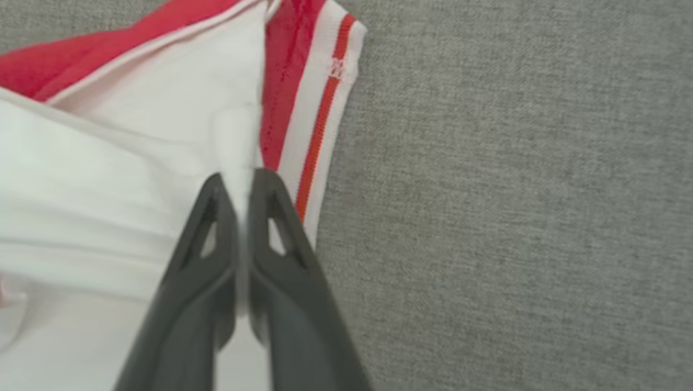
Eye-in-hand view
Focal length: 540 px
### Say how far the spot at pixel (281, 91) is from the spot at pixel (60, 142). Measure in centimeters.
About 7.2cm, straight-line.

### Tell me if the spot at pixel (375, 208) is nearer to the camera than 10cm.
No

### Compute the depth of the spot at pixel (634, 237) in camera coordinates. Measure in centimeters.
It's about 17.0cm away.

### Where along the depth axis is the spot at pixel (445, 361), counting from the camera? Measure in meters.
I'd say 0.171m.

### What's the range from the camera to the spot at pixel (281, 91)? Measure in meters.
0.163m, roughly.

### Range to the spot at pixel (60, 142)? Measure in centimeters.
That's 11.0cm.

